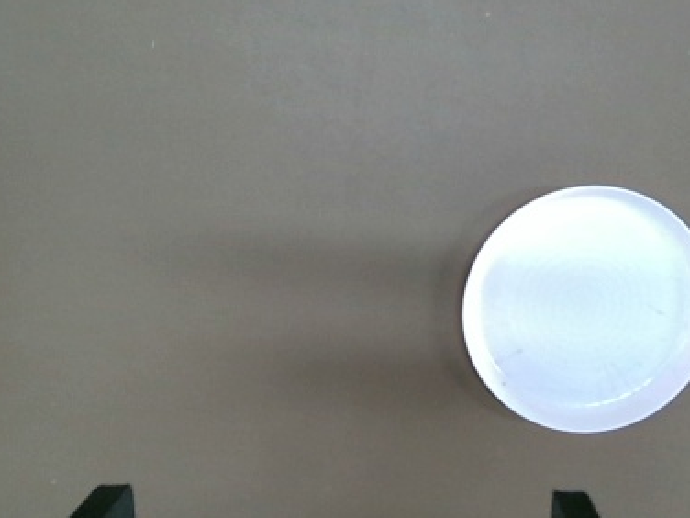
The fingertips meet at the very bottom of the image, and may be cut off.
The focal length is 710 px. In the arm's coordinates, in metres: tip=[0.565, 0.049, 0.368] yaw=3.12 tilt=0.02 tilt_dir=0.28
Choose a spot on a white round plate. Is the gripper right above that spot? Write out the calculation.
White round plate: at (589, 309)
Where the gripper would land: (386, 268)
Error right in the image ~ 0.151 m
Error up in the image ~ -0.032 m
Image right, in the arm's axes = (cos(yaw), sin(yaw)) = (cos(3.12), sin(3.12)) = (-1.000, 0.022)
Image up, in the arm's axes = (-sin(yaw), cos(yaw)) = (-0.022, -1.000)
Move = error right * image right + error up * image up = 0.151 * (-1.000, 0.022) + (-0.032) * (-0.022, -1.000) = (-0.150, 0.035) m
Target = tip + move = (0.565, 0.049) + (-0.150, 0.035) = (0.415, 0.084) m
Distance to move = sqrt((-0.150)**2 + 0.035**2) = 0.154 m
Lined up (within 0.02 m)? 0.154 >= 0.02, so no
